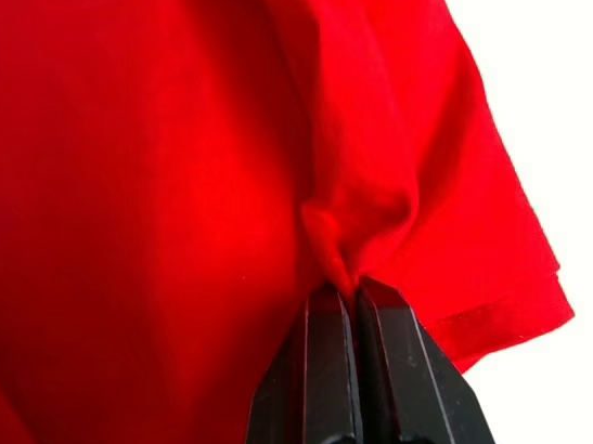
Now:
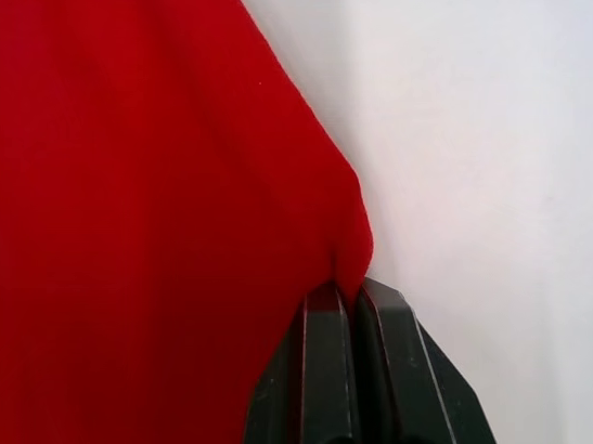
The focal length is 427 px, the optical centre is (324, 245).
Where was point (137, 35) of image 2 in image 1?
out of view
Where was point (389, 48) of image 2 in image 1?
out of view
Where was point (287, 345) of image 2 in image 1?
on the gripper
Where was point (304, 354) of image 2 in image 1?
on the gripper
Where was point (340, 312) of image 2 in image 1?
on the gripper
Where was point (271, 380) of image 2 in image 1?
on the gripper
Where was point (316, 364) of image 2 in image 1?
on the gripper
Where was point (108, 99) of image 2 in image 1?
out of view
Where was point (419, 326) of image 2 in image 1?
on the gripper
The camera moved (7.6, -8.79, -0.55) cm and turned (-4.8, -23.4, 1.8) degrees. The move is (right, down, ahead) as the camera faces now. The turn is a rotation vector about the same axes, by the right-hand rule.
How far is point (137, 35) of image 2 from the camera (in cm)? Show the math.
Same point in image 1: out of view, so can't triangulate
Depth by eye: about 9.6 cm
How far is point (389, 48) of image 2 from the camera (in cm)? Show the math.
Same point in image 1: out of view, so can't triangulate
Depth by eye: about 9.8 cm
